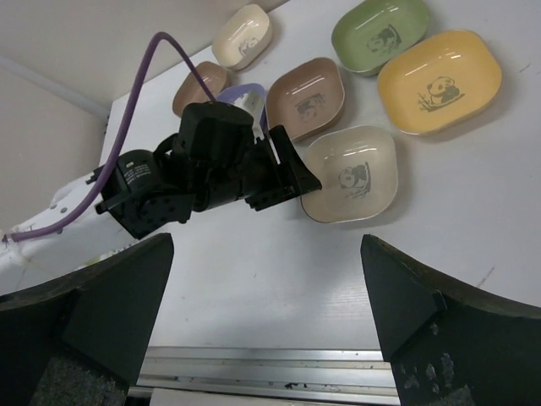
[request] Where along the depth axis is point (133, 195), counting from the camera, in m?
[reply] 0.291 metres
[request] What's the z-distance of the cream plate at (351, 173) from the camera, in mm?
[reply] 505 millimetres
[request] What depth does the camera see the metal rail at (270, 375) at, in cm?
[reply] 47.7 centimetres
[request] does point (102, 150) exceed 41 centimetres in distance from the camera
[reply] yep
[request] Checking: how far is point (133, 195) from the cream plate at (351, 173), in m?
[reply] 0.322 metres
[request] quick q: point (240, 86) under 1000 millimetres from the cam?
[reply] yep
